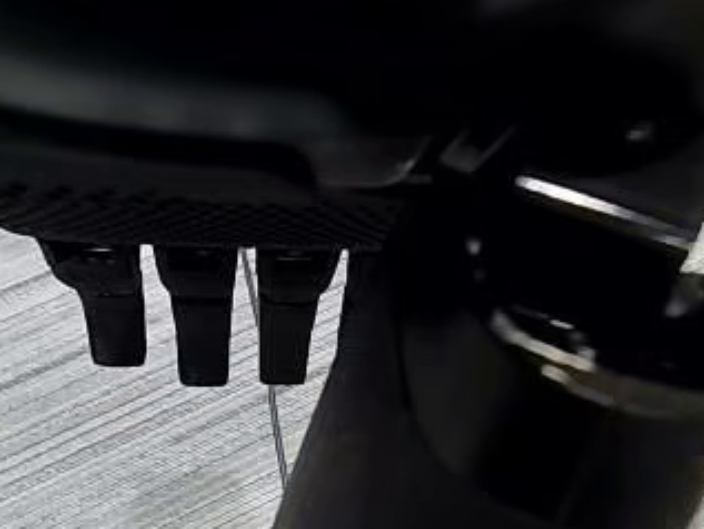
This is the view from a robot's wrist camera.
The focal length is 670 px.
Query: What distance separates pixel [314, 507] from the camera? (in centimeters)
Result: About 8.8 cm.
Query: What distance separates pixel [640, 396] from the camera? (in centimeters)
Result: About 6.7 cm.
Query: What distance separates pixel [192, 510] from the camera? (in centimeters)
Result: About 57.8 cm.
